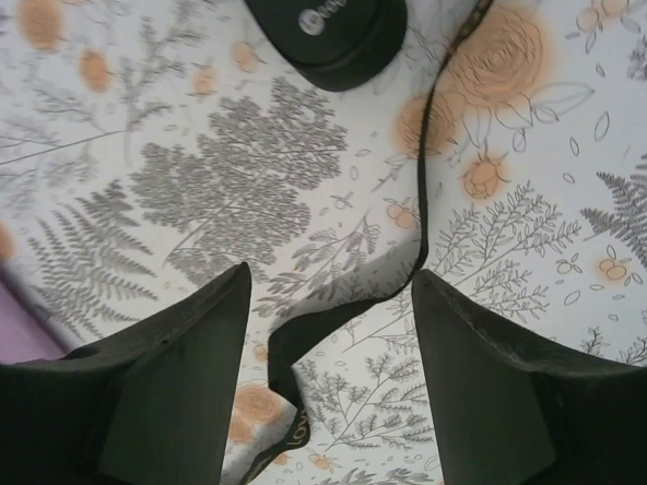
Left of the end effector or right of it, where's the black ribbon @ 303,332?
Left.
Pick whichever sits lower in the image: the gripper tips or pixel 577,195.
The gripper tips.
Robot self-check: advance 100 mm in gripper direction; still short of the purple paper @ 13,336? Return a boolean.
False
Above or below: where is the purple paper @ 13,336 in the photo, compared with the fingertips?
Below.
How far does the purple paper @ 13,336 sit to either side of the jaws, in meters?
Left by 0.245 m.
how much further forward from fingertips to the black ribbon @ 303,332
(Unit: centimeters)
4.3 cm.
